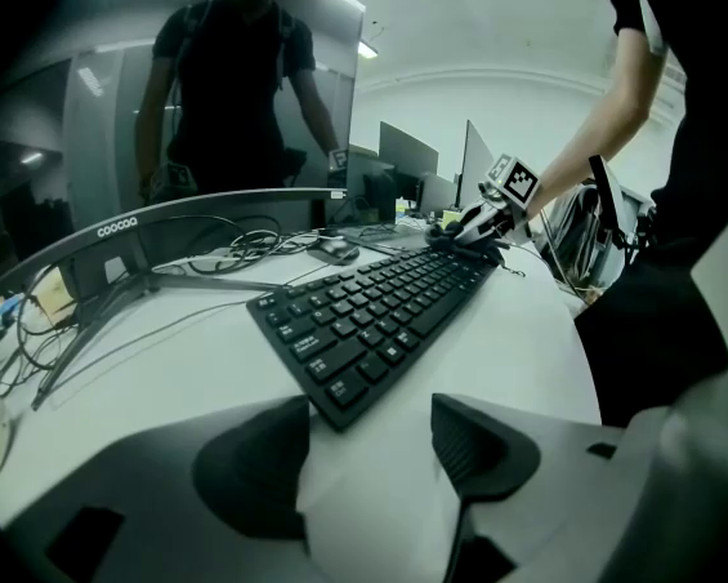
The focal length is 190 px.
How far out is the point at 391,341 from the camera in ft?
0.463

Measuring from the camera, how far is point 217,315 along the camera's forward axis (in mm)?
177

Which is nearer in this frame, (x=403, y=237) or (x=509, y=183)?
(x=509, y=183)

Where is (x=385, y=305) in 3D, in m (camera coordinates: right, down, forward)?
(0.020, 0.012, 0.178)

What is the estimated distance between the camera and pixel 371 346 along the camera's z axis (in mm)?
132

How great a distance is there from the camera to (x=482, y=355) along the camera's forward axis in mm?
148

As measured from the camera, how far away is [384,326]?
0.149 meters

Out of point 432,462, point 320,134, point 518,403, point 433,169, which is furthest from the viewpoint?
point 433,169

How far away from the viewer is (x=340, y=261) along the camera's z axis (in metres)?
0.312

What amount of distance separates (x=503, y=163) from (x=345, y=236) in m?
0.358

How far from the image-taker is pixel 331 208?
1.730ft

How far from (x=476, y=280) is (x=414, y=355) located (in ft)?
0.635

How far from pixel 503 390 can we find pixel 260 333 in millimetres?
204

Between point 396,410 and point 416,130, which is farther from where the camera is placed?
point 416,130

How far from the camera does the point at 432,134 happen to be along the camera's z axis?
2.268 m

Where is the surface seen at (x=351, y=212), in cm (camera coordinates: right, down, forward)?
(-4.0, -24.6, 58.1)

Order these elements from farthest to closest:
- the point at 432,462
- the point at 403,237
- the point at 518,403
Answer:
1. the point at 403,237
2. the point at 518,403
3. the point at 432,462

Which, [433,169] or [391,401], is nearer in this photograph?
[391,401]

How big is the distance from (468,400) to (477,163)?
50.55 inches

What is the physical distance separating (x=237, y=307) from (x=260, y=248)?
0.226m

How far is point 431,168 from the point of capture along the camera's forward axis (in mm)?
1113

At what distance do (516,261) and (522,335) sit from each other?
1.386 feet

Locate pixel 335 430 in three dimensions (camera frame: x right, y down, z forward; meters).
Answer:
(-0.015, 0.071, 0.086)
